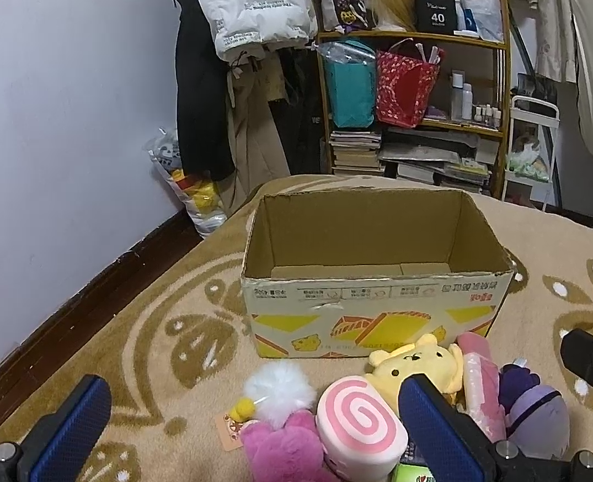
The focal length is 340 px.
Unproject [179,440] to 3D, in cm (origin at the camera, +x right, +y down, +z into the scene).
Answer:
(-9.9, 17.3, 24.6)

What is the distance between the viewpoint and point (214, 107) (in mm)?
1078

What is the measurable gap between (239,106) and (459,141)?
0.813m

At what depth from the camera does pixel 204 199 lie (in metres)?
1.260

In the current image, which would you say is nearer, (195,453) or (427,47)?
(195,453)

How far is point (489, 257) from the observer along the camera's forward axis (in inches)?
12.01

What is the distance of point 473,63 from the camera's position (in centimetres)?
109.6

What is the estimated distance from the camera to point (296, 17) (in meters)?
0.830

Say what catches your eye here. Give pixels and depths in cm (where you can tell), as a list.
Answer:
- purple plush (536, 416)
- pink swirl roll cushion (357, 429): 20.9 cm
- yellow bear plush (417, 366)
- yellow charm (242, 409): 23.7 cm
- pink wrapped pack (481, 388): 24.6 cm
- bookshelf (448, 125): 108.0 cm

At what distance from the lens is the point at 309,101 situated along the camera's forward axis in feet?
4.265

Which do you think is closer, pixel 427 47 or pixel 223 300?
pixel 223 300

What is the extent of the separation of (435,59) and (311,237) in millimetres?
908

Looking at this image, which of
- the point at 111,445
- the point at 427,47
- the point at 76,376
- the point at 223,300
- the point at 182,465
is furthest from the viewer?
the point at 427,47

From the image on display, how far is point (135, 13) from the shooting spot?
0.972 meters

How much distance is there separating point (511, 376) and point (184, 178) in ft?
3.848

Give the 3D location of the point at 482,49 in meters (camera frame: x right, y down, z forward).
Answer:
(0.763, -0.778, 1.054)

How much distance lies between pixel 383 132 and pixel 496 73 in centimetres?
56.3

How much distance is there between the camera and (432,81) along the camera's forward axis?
98.4 centimetres
